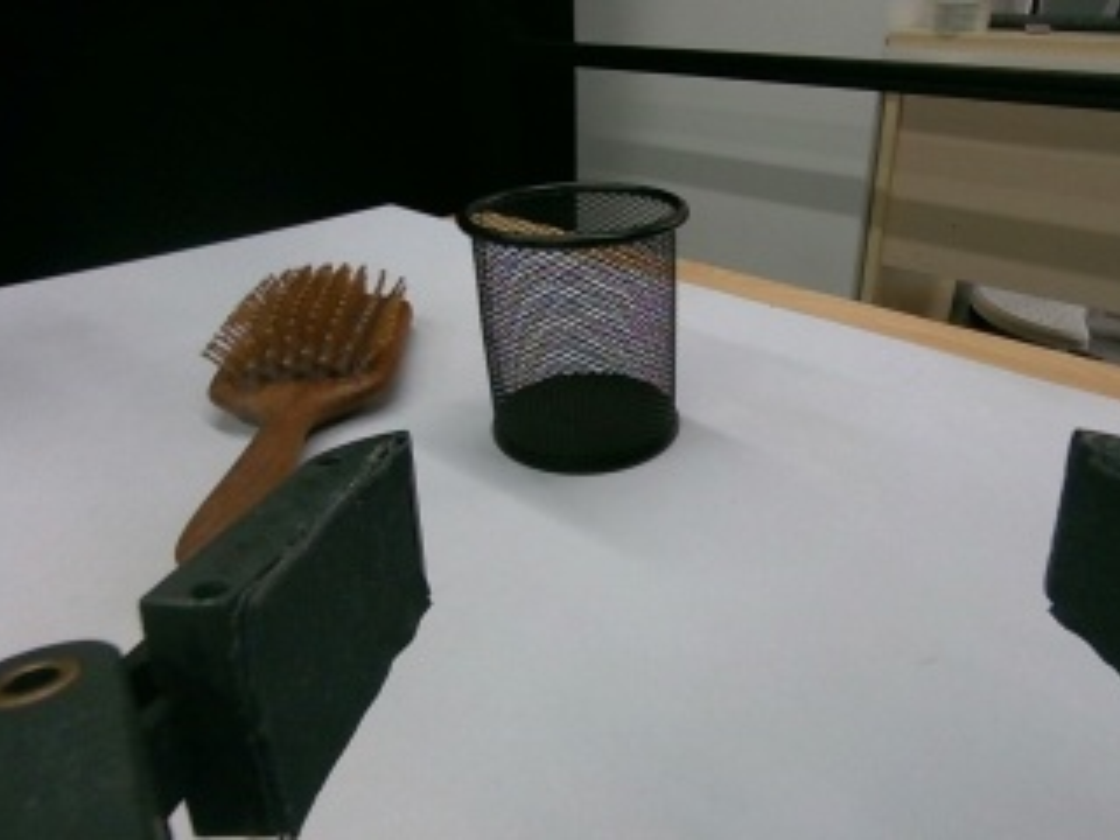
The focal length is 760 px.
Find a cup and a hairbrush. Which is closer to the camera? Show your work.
Cup: pixel (579, 323), depth ≈ 28.5 cm
Hairbrush: pixel (288, 376), depth ≈ 34.6 cm
Depths: 28.5 < 34.6
Answer: cup
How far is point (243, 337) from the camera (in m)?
0.369
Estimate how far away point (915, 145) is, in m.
1.399
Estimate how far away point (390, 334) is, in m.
0.373
